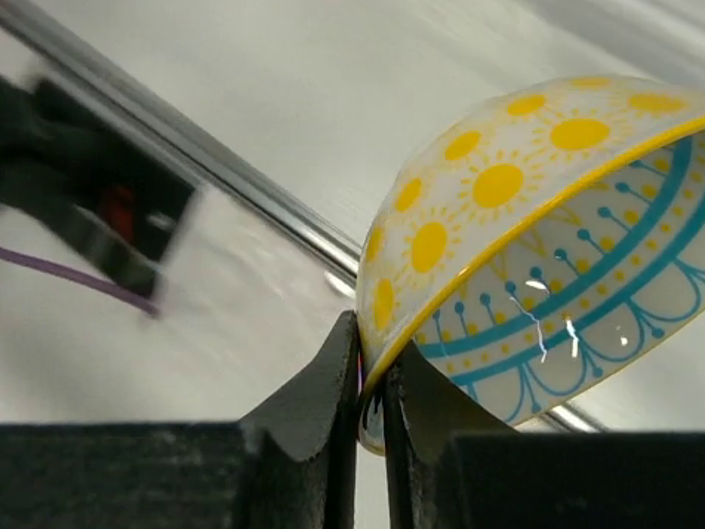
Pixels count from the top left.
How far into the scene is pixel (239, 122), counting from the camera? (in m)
~0.440 meters
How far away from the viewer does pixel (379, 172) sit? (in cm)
~40.4 centimeters
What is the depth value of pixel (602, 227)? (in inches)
~6.6 inches
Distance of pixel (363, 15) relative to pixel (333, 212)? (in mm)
~139 millimeters
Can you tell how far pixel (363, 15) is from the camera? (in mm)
~396 millimeters
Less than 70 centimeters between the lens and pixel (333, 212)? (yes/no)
yes
